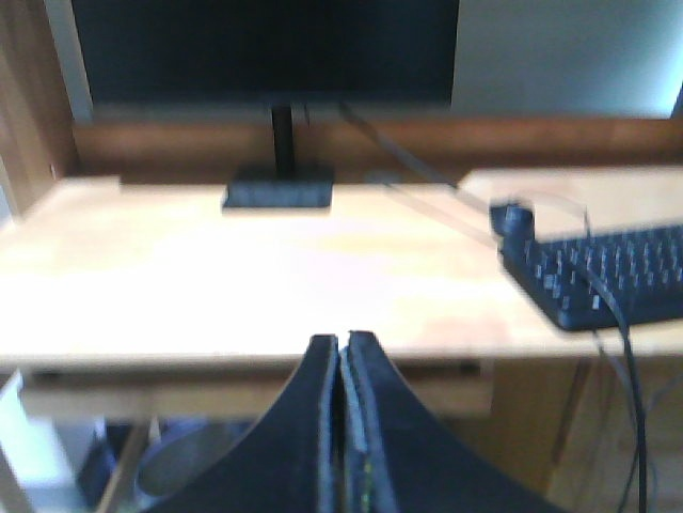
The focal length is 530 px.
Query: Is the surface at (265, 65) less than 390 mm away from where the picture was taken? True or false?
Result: false
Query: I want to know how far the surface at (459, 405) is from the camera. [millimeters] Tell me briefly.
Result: Seen from the camera, the surface at (459, 405) lies at a depth of 603 mm.
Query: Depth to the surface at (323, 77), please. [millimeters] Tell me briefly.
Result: Relative to the camera, the surface at (323, 77) sits at a depth of 782 mm.
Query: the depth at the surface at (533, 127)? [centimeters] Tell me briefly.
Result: The distance between the lens and the surface at (533, 127) is 98.6 cm.
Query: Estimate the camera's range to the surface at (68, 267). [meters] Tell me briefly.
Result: The camera is separated from the surface at (68, 267) by 0.687 m.
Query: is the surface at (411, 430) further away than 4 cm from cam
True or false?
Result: true
